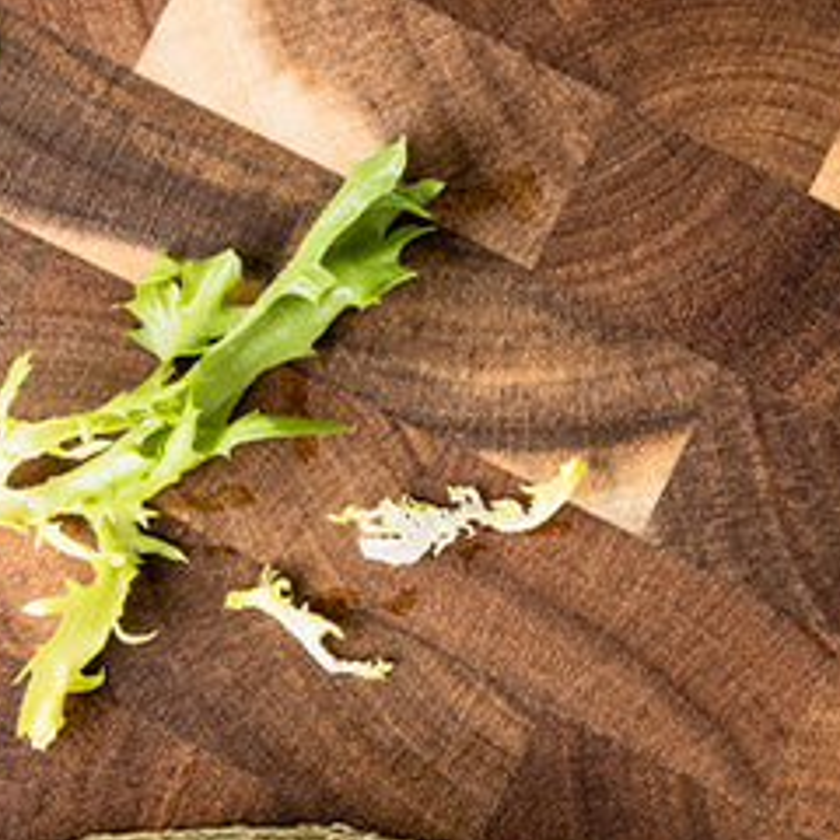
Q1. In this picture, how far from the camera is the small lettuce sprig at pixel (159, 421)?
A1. Around 16.6 inches

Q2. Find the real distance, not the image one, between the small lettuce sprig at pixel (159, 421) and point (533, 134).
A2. Around 2.3 inches

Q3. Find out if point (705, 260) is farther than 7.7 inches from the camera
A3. Yes

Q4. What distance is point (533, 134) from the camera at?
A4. Around 17.0 inches

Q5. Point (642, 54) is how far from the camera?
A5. Around 16.9 inches

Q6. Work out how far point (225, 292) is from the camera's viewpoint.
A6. Around 16.7 inches

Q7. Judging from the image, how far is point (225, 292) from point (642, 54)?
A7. Around 2.3 inches

